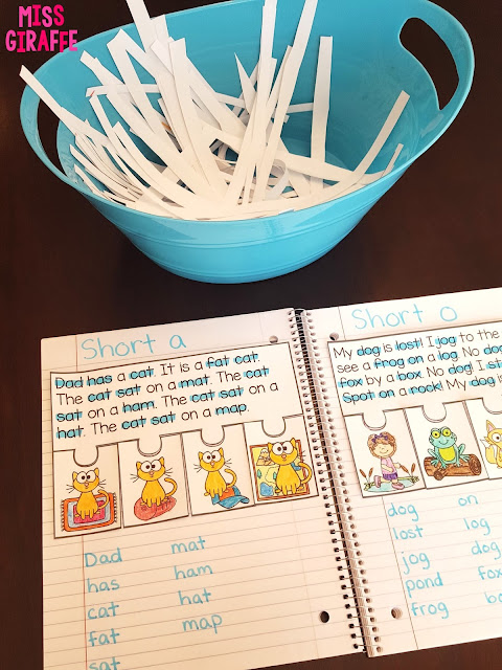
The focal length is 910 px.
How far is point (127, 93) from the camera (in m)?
0.76
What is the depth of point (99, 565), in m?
0.64
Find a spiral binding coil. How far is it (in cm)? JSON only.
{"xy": [333, 486], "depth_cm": 66.7}
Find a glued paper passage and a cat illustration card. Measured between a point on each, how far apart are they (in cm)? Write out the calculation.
Glued paper passage: pixel (173, 398), depth: about 69.6 cm
Cat illustration card: pixel (86, 493), depth: about 66.4 cm
Gap in the image plane: about 9.1 cm
Depth gap = 69.6 - 66.4 = 3.2 cm
Distance = sqrt(gap in the image plane^2 + depth gap^2) = sqrt(9.1^2 + 3.2^2) = 9.6 cm
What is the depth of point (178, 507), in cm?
66.0
